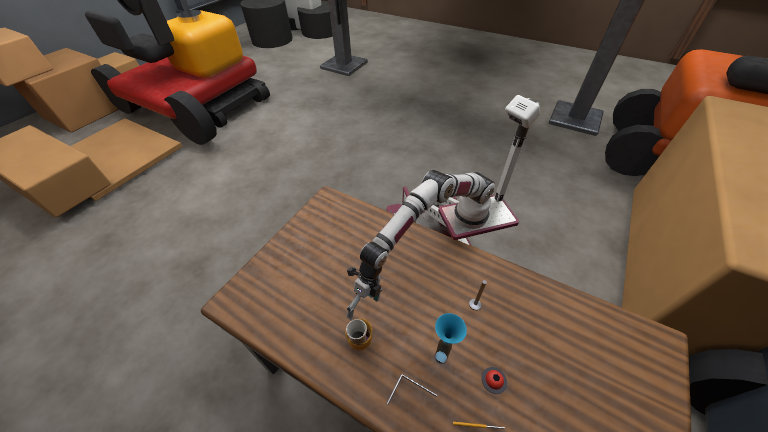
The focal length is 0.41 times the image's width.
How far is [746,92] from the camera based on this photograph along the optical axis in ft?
7.963

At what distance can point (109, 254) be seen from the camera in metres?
2.639

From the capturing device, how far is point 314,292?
1.440 metres

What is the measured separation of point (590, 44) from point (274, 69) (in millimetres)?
4835

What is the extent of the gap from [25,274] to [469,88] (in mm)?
4815

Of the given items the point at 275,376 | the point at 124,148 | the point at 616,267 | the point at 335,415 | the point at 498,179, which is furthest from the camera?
the point at 124,148

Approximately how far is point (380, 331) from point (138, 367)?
69.42 inches

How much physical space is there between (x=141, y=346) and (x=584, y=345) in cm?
254.5

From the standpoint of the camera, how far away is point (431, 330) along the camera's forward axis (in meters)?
1.319

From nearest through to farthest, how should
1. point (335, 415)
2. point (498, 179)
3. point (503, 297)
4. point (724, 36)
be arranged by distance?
1. point (503, 297)
2. point (335, 415)
3. point (498, 179)
4. point (724, 36)

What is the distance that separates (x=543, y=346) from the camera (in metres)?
1.271

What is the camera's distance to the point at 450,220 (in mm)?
1622

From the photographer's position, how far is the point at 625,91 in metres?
4.243

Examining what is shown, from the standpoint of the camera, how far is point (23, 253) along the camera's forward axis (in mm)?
2658

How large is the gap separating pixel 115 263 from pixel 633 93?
16.531ft

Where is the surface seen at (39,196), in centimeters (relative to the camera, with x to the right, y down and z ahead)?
(-278.2, -15.7, 264.5)

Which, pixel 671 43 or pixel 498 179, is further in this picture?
pixel 671 43

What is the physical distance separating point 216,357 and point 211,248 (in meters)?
0.922

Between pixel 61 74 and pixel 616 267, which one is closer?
pixel 616 267

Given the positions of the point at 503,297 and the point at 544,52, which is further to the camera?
the point at 544,52

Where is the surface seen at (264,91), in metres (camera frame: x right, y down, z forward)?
(-1.494, -1.557, 4.095)

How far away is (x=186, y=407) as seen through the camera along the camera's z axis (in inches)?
74.95

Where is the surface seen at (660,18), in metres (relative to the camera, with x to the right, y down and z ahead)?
(3.786, -2.704, 4.484)
